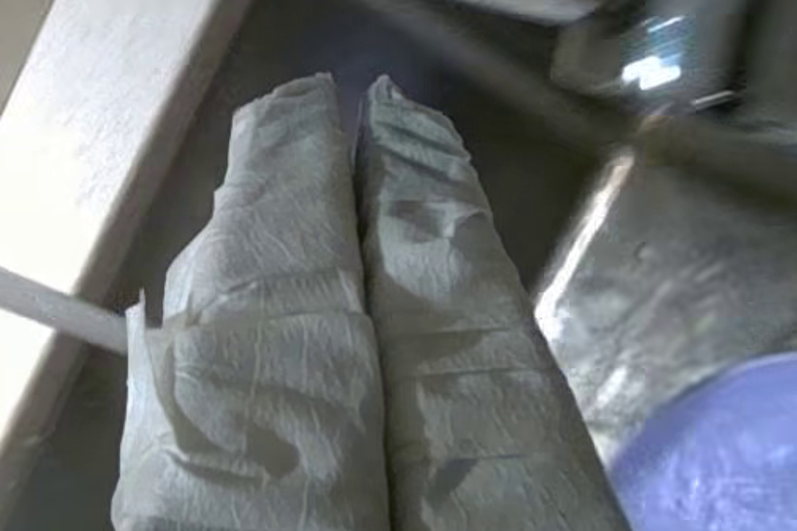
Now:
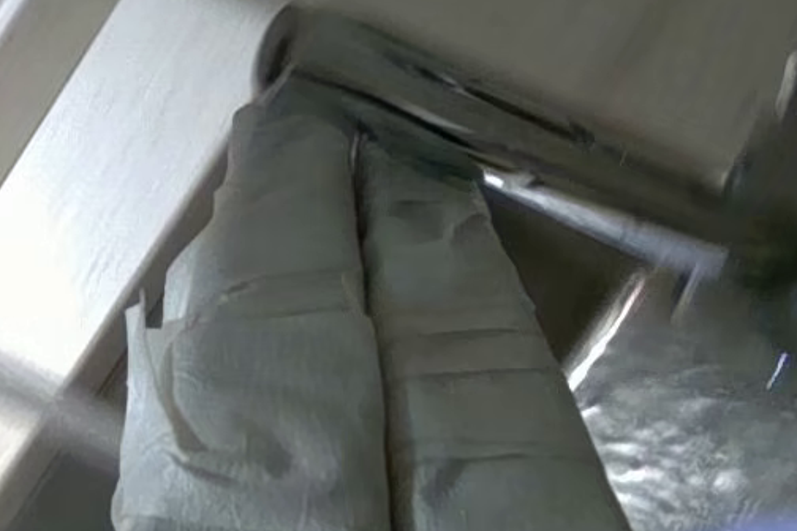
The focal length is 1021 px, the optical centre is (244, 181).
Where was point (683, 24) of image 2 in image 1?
out of view
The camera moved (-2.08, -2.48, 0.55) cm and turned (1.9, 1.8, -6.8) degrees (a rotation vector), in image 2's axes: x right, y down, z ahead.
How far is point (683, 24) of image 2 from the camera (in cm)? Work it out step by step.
Match in image 1: out of view, so can't triangulate
Estimated depth ≈ 25.1 cm
